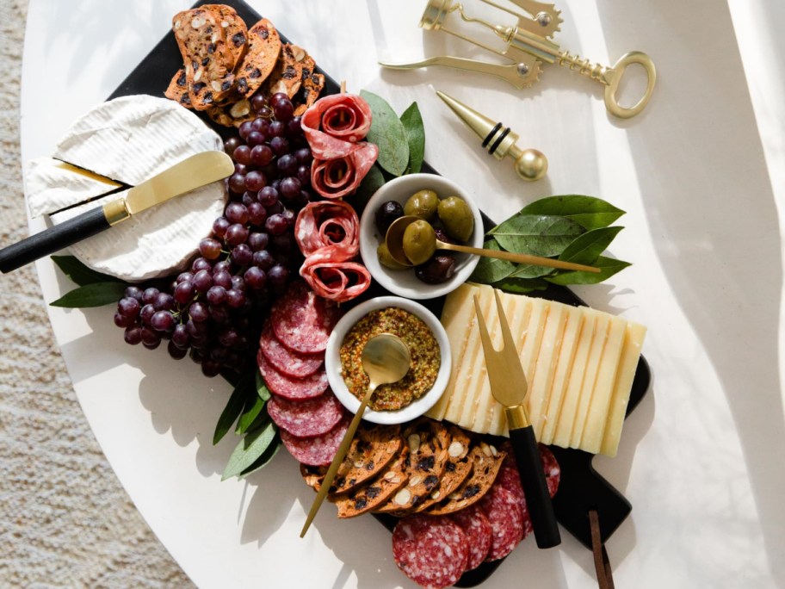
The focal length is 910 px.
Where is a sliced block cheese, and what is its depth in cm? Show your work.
Location: (550, 363)
Endpoints: (452, 346), (629, 389)
Span in the image = √((629 - 452)² + (389 - 346)²) = 182 px
True span ≈ 12.2 cm
Depth = focal length × true span / span in the image = 910 × 12.2 / 182 = 61.0 cm
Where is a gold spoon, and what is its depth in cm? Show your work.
Location: (438, 244)
Endpoints: (385, 235), (598, 269)
Span in the image = √((598 - 385)² + (269 - 235)²) = 216 px
True span ≈ 14.0 cm
Depth = focal length × true span / span in the image = 910 × 14.0 / 216 = 59.0 cm
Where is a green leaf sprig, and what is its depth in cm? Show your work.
Location: (552, 239)
Endpoints: (469, 277), (622, 213)
Span in the image = √((622 - 469)² + (277 - 213)²) = 166 px
True span ≈ 11.3 cm
Depth = focal length × true span / span in the image = 910 × 11.3 / 166 = 61.9 cm
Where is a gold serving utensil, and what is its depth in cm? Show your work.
Location: (518, 426)
Endpoints: (477, 297), (552, 545)
Span in the image = √((552 - 477)² + (545 - 297)²) = 259 px
True span ≈ 16.7 cm
Depth = focal length × true span / span in the image = 910 × 16.7 / 259 = 58.7 cm
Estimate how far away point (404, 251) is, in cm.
59.0
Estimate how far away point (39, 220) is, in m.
0.630
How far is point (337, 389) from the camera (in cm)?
59.8
